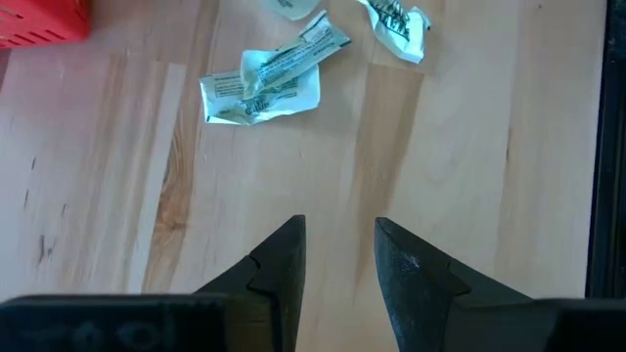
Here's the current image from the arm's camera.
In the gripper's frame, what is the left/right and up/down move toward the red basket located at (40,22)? Left 0.135 metres, up 0.073 metres.
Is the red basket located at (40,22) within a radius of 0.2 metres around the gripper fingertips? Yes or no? Yes.
